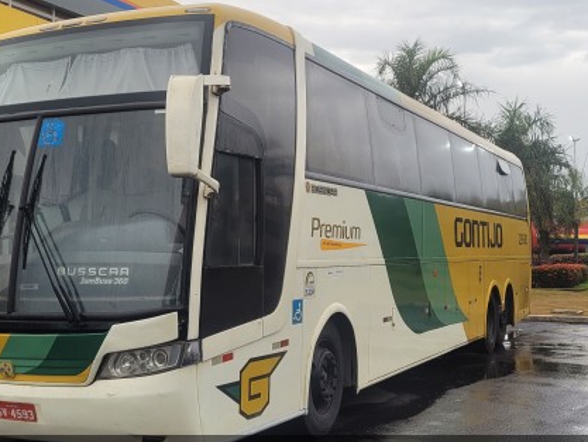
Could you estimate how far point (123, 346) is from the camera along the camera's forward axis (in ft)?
15.4

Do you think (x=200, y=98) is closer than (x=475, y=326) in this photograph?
Yes

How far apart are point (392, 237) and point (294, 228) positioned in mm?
2527

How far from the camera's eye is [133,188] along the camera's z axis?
5.04 meters

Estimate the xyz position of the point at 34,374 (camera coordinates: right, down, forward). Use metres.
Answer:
(-1.65, 0.98, 4.82)

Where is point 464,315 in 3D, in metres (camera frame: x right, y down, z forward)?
(2.41, 1.34, 11.26)

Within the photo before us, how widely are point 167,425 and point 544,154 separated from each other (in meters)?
28.3

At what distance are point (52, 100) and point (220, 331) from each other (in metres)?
2.00

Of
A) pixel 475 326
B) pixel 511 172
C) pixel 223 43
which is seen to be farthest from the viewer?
pixel 511 172

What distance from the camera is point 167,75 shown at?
5.30 metres

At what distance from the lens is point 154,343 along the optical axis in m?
4.73

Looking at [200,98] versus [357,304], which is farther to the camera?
[357,304]

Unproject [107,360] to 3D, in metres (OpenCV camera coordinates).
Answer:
(-1.15, 0.87, 4.75)

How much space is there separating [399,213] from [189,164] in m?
4.70

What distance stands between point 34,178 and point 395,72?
22.0 metres

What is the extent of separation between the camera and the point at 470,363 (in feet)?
39.6

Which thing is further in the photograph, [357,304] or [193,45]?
[357,304]

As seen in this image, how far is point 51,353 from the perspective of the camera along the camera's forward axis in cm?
478

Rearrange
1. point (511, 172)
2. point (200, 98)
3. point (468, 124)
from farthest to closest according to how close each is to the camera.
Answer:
point (468, 124)
point (511, 172)
point (200, 98)

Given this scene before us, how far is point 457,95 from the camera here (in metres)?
26.1

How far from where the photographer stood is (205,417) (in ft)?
16.2

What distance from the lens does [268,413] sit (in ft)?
19.0

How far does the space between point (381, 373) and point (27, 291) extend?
14.1 feet
